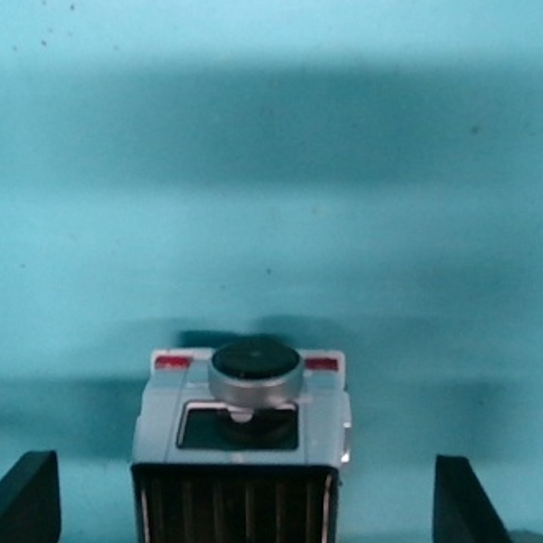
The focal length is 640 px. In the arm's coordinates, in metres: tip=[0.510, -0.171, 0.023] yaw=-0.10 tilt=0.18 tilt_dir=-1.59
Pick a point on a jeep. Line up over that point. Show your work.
Jeep: at (240, 502)
Going straight down, the gripper lands at: (252, 472)
Error right in the image ≈ -0.002 m
Error up in the image ≈ 0.012 m, ignoring height (the point only appears below the landing spot because of the viewpoint)
Image right, in the arm's axes = (cos(yaw), sin(yaw)) = (cos(-0.10), sin(-0.10)) = (0.995, -0.100)
Image up, in the arm's axes = (-sin(yaw), cos(yaw)) = (0.100, 0.995)
Move = error right × image right + error up × image up = -0.002 × (0.995, -0.100) + 0.012 × (0.100, 0.995) = (-0.001, 0.012) m
Goal = tip + move = (0.510, -0.171) + (-0.001, 0.012) = (0.509, -0.159) m
Length of the move = √((-0.001)² + 0.012²) = 0.012 m
Lined up already (within 0.02 m)? 0.012 < 0.02, so yes
